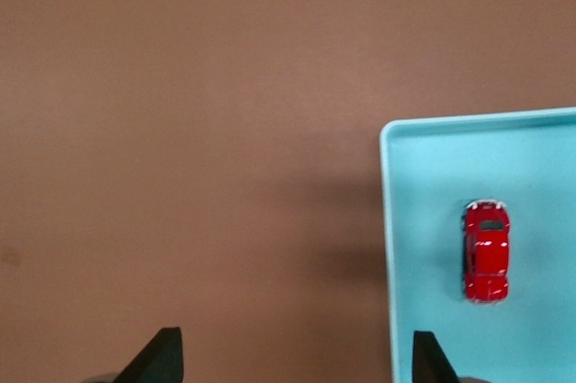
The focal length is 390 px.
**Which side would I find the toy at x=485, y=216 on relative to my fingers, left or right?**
Right, that's it.

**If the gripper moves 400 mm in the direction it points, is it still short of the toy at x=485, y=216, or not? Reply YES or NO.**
NO

